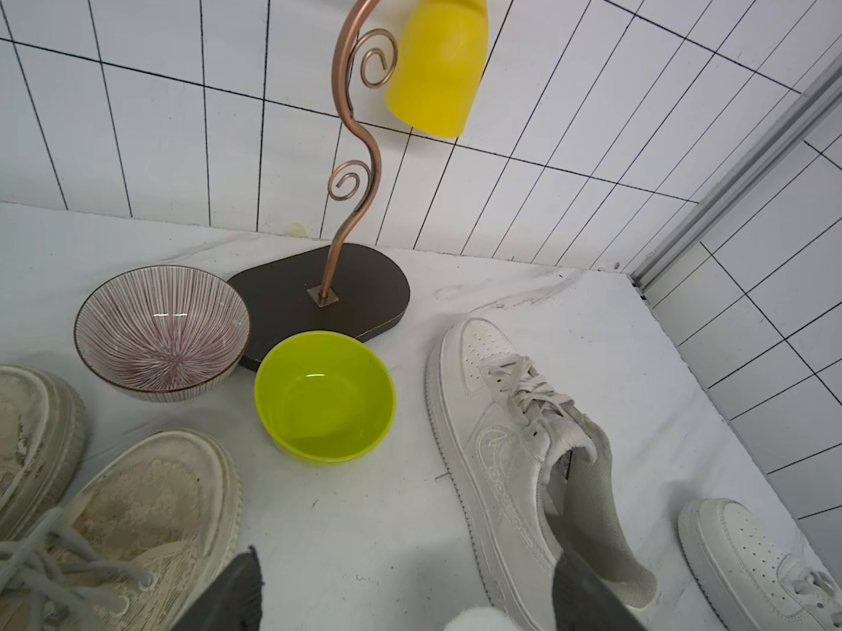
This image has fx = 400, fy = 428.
[request] Which has less clearance from the photo's bottom edge, the white shoe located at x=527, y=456 or the worn beige canvas sneaker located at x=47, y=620?
[reply] the worn beige canvas sneaker
[request] Which way, left or right, would I slide the gripper in a photo edit to move it toward the white shoe?
[reply] right
[request] Sliding the worn beige canvas sneaker straight sideways out of the frame, which way is the shorter trip, right or left?
[reply] left
[request] If you slide a sheet of paper down over the printed photo from its top edge, which of the worn beige canvas sneaker or the white shoe gets hidden first?
[reply] the white shoe
[request] Which direction, left or right, would a camera pan that heads away from the worn beige canvas sneaker?
[reply] right
[request] Turning the photo 90 degrees so its left edge becomes the bottom, would the white shoe be below or above the gripper?
[reply] above
